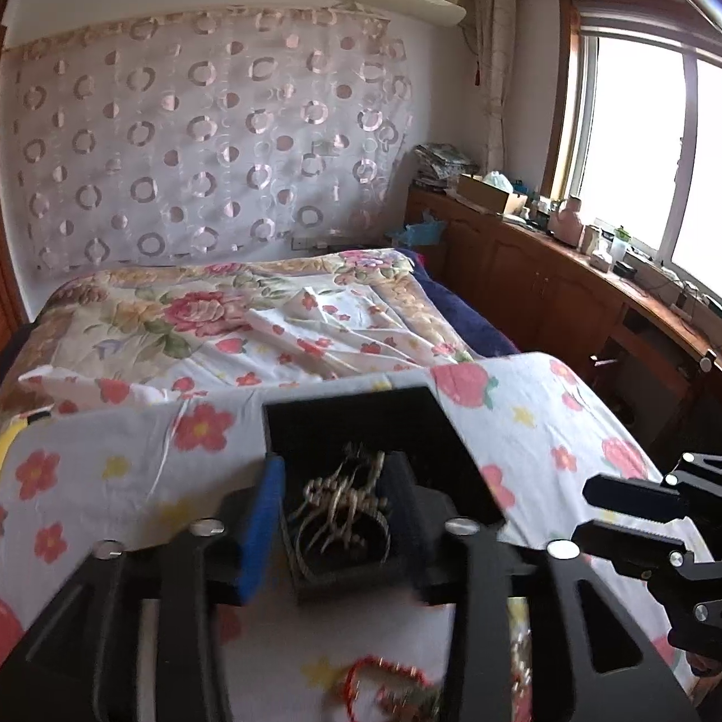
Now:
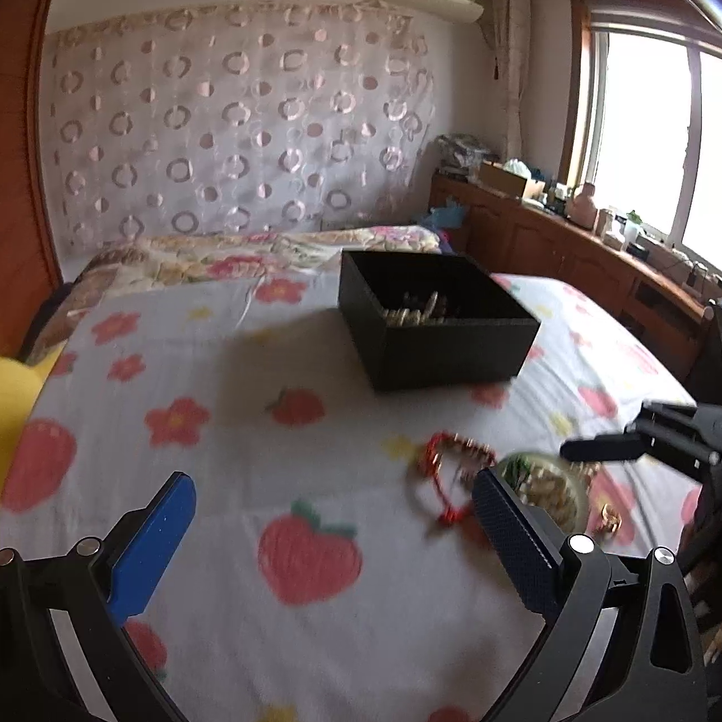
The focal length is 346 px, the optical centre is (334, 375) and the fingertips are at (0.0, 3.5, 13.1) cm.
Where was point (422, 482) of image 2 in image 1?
[338, 708]
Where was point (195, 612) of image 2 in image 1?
out of view
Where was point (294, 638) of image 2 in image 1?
out of view
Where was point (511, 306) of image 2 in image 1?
[470, 469]
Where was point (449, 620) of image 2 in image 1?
out of view
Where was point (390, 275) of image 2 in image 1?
[327, 420]
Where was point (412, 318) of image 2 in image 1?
[347, 501]
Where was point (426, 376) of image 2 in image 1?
[356, 590]
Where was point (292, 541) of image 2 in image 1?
out of view
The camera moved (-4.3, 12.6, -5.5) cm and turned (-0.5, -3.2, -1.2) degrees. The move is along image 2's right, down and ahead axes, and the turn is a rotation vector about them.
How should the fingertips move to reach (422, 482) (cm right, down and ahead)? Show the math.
In image 1: (338, 708)
Lens distortion: too large to triangulate
Estimated depth ≈ 18.1 cm
Right of the camera ≈ 4.9 cm
Down from the camera ≈ 5.9 cm
From the fingertips = (right, down, depth) - fingertips = (4.9, 5.9, 18.1) - (0.0, 3.5, 13.1) = (4.9, 2.4, 5.0) cm
Between the fingers? no
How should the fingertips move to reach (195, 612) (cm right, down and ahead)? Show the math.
In image 1: out of view, so can't triangulate
Estimated depth ≈ 11.7 cm
Right of the camera ≈ -6.1 cm
Down from the camera ≈ 10.4 cm
From the fingertips = (right, down, depth) - fingertips = (-6.1, 10.4, 11.7) - (0.0, 3.5, 13.1) = (-6.1, 6.9, -1.4) cm
Between the fingers? no
